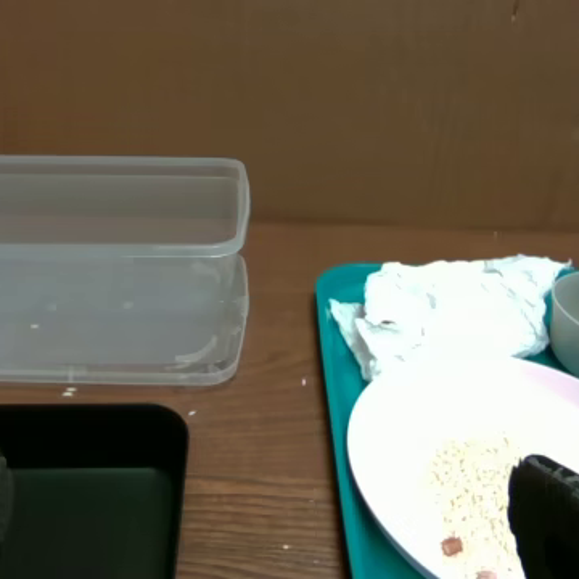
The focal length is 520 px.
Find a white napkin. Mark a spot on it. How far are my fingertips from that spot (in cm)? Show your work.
Where the fingertips would meet: at (258, 476), depth ≈ 9.5 cm
White napkin: at (457, 311), depth ≈ 38.6 cm
Ahead = object depth - fingertip depth = 38.6 - 9.5 = 29.1 cm
Right of the fingertips ≈ 14.4 cm
Down from the fingertips ≈ -1.9 cm
Distance = √(ahead² + right² + down²) = √(29.1² + 14.4² + (-1.9)²) = 32.5 cm
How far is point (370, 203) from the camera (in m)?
0.607
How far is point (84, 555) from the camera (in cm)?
25.1
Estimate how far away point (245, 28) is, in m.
0.512
